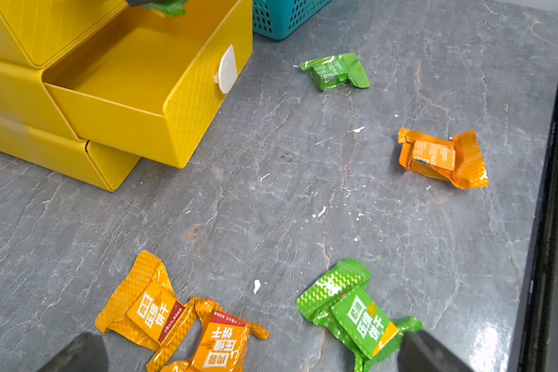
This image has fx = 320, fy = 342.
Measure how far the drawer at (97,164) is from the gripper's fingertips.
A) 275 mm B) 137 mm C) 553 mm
A
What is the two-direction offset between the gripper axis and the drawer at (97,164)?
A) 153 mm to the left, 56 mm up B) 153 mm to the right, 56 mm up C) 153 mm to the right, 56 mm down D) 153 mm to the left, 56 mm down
D
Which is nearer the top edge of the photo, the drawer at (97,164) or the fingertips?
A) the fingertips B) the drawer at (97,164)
B
